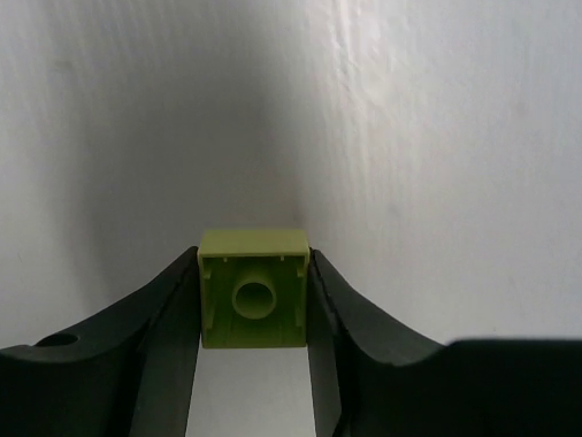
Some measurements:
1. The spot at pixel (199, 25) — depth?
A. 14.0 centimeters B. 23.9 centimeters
A
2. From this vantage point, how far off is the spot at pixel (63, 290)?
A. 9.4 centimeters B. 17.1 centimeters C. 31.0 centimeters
B
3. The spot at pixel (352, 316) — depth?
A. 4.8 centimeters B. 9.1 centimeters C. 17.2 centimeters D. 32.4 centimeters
B
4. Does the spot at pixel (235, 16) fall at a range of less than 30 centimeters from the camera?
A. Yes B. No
A
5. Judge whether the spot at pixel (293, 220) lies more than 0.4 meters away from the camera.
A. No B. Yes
A
